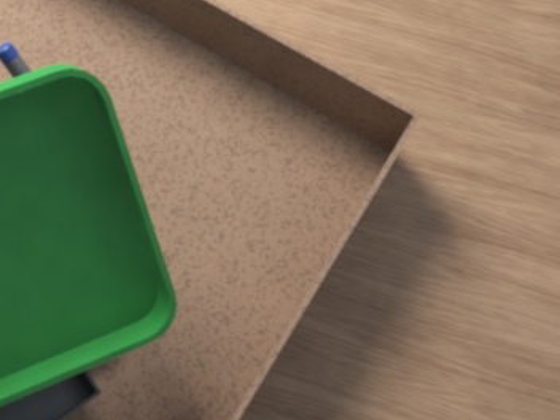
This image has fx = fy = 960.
Please compare the surface at <62, 344> and the surface at <419, 247> and say which is nearer to the camera. Reply in plain English. Answer: Looking at the surface at <62, 344> and the surface at <419, 247>, the camera sits closer to the surface at <62, 344>.
Depth to the surface at <53, 51>, please. Report lengths in centimetres. Round it. Reply in plain English. Answer: The depth at the surface at <53, 51> is 75 centimeters.
So is the surface at <501, 255> further from the camera than 50 centimeters, would you say? Answer: yes
Quick check: how far is the surface at <62, 344> from the surface at <67, 266>, in centimetres? Round it. Reply in plain English. Answer: The distance of the surface at <62, 344> from the surface at <67, 266> is about 5 centimeters.
What's the depth of the surface at <314, 252> in this frame, in centimetres? Round it. Reply in plain English. Answer: The surface at <314, 252> is at a depth of 72 centimeters.
What's the z-distance of the surface at <67, 266> from the camera, in centimetres? Round it. Reply in plain English. Answer: The camera is separated from the surface at <67, 266> by 62 centimeters.
